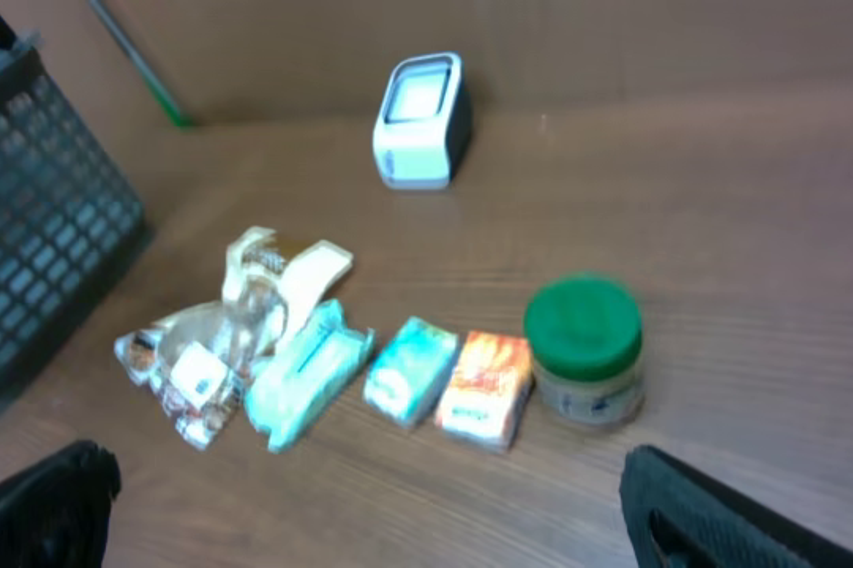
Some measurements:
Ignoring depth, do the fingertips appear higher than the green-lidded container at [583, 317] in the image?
No

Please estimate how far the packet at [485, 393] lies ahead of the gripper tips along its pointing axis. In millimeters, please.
217 millimeters

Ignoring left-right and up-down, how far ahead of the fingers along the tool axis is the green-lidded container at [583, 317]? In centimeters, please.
19.0 centimeters

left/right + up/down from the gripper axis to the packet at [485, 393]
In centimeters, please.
Right: 7.3 centimeters, down: 14.5 centimeters

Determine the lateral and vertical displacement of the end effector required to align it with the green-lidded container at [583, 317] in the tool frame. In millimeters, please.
Right: 118 millimeters, down: 71 millimeters

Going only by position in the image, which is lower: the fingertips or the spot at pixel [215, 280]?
The fingertips

